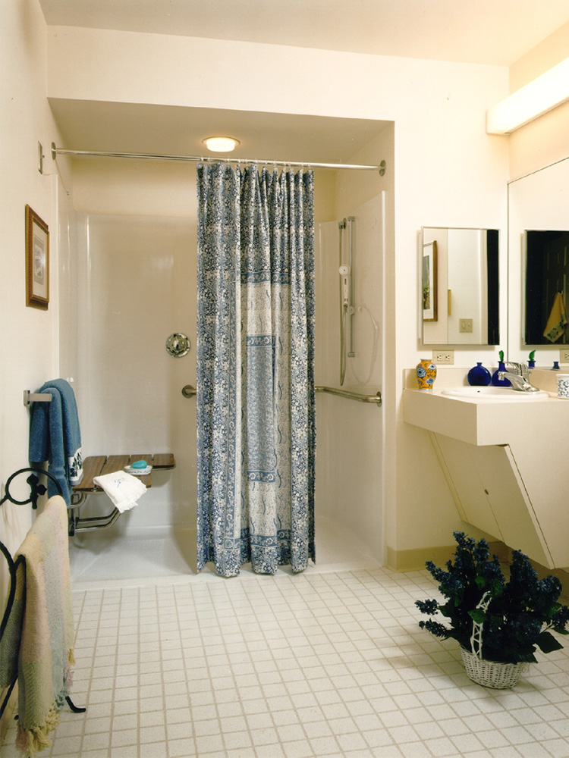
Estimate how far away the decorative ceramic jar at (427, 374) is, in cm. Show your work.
Endpoints: (426, 359), (426, 389)
True size ≈ 13.8 cm
Apparent size = 389 − 359 = 30 px
Focal length ≈ 610 px
Distance = focal length × true size ÷ apparent size = 610 × 13.8 ÷ 30 = 280.6 cm
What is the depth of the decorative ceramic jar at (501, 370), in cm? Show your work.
Endpoints: (501, 360), (501, 386)
True size ≈ 12.3 cm
Apparent size = 386 − 360 = 26 px
Distance = focal length × true size ÷ apparent size = 610 × 12.3 ÷ 26 = 288.6 cm
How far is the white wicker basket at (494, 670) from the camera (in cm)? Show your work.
Endpoints: (460, 649), (528, 666)
True size ≈ 21.7 cm
Apparent size = √((528 − 460)² + (666 − 649)²) = 70 px
Distance = focal length × true size ÷ apparent size = 610 × 21.7 ÷ 70 = 189.1 cm
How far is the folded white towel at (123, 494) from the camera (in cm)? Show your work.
Endpoints: (102, 475), (132, 508)
True size ≈ 16.4 cm
Apparent size = √((132 − 102)² + (508 − 475)²) = 45 px
Distance = focal length × true size ÷ apparent size = 610 × 16.4 ÷ 45 = 222.3 cm
